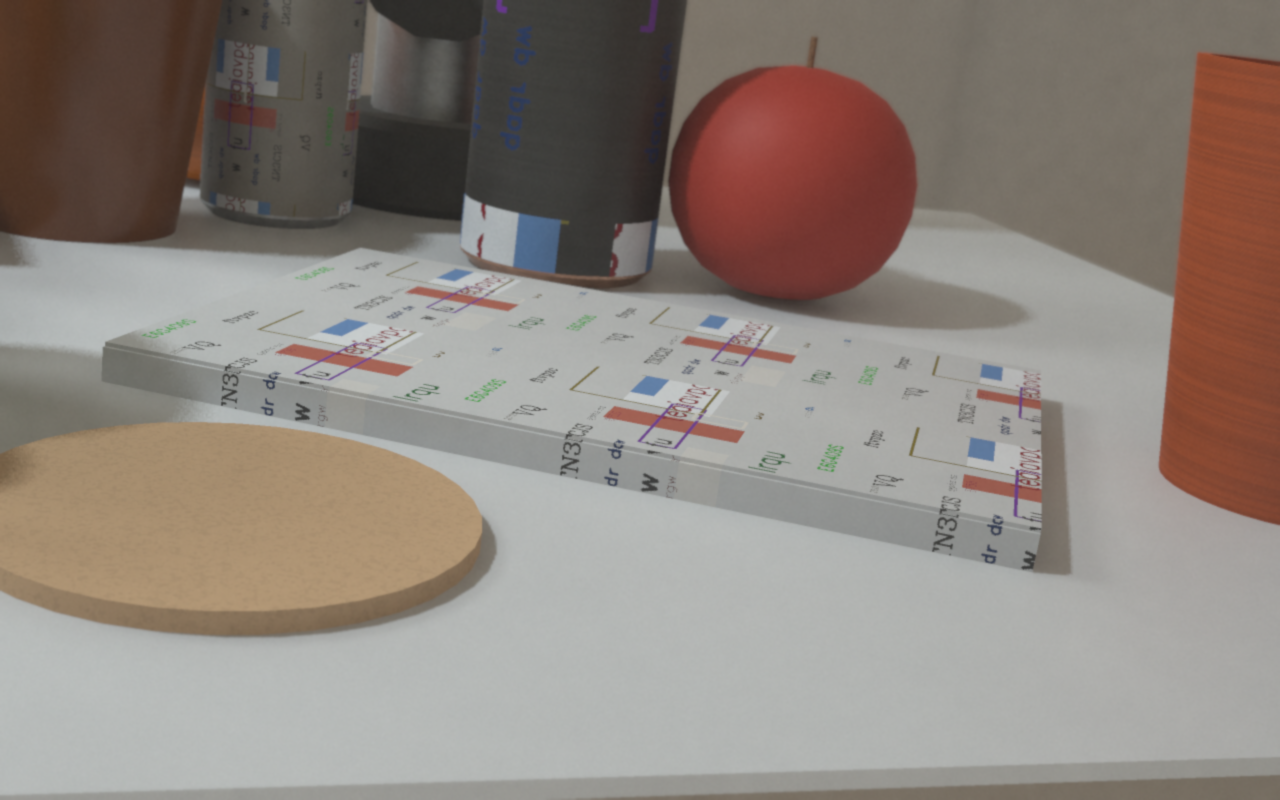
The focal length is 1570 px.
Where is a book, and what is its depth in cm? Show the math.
Pixel: (625, 397)
Edge pixels: (212, 302), (1040, 472)
Span in the image = √((1040 - 212)² + (472 - 302)²) = 845 px
Real span ≈ 20.7 cm
Depth = focal length × real span / span in the image = 1570 × 20.7 / 845 = 38.5 cm
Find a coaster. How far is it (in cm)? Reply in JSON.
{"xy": [227, 528], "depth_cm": 27.3}
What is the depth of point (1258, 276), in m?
0.353
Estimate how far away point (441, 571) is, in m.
0.267
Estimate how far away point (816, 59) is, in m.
3.962
